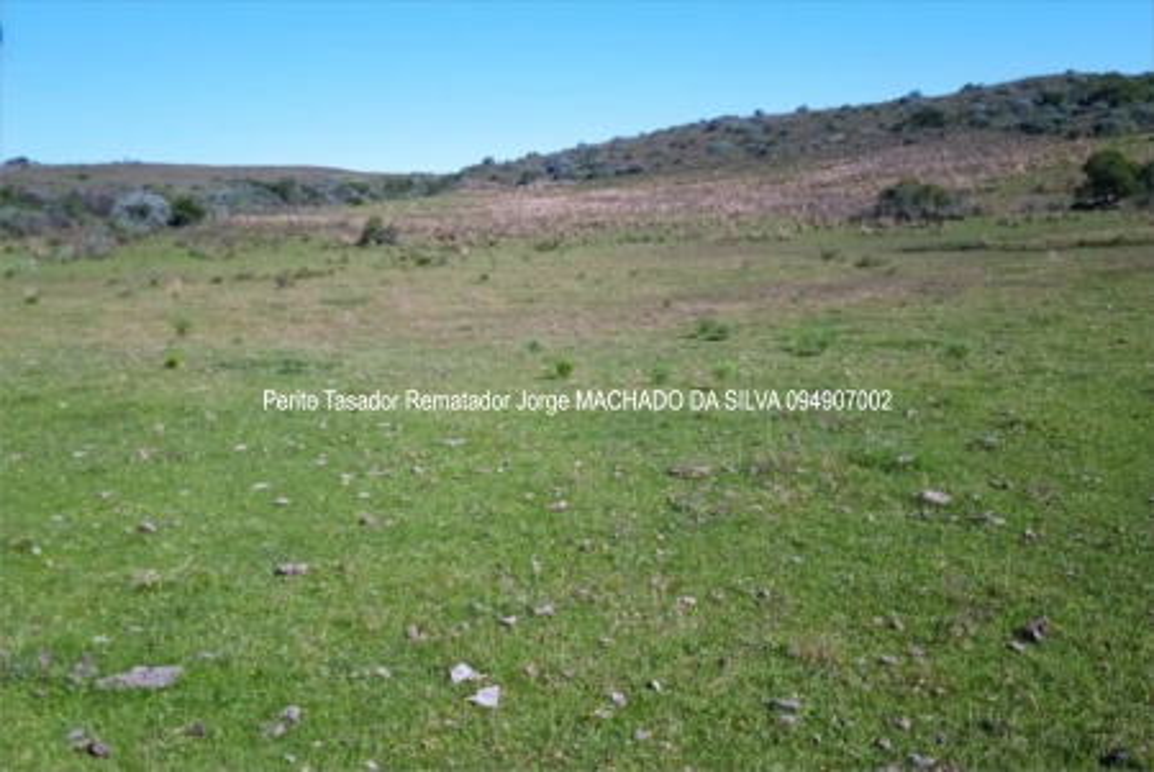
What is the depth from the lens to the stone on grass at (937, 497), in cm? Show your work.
Edges: (917, 495), (952, 501)
Physical size across the view: about 36.5 cm
Apparent size = sqrt((952 - 917)^2 + (501 - 495)^2) = 36 px
Focal length: about 990 px
Depth = focal length * physical size / apparent size = 990 * 36.5 / 36 = 1003.8 cm
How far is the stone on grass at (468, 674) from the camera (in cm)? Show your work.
Edges: (449, 678), (481, 673)
Physical size across the view: about 22.6 cm
Apparent size = sqrt((481 - 449)^2 + (678 - 673)^2) = 32 px
Depth = focal length * physical size / apparent size = 990 * 22.6 / 32 = 699.2 cm
